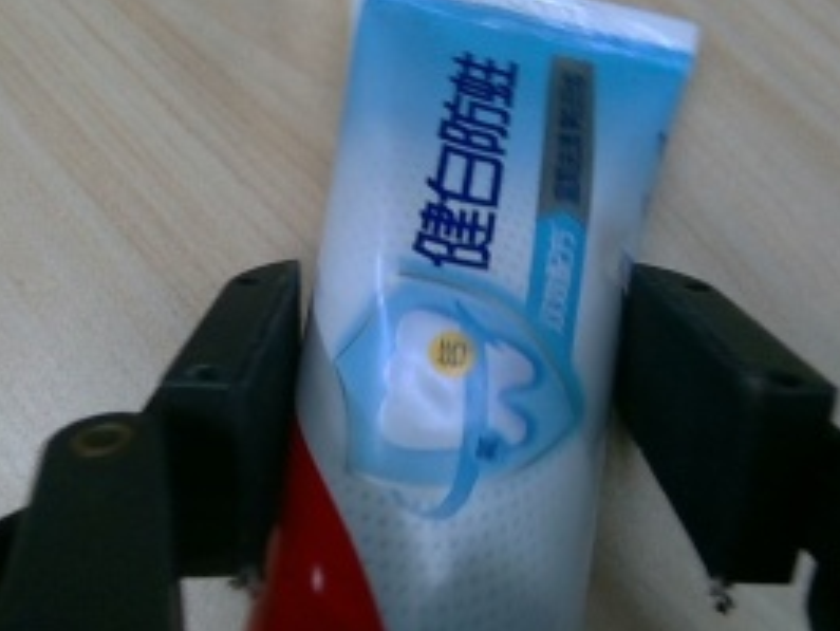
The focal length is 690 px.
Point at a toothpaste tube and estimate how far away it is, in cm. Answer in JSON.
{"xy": [521, 80], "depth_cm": 10.9}
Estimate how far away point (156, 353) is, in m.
0.111
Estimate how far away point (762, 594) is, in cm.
9.6
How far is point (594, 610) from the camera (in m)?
0.102
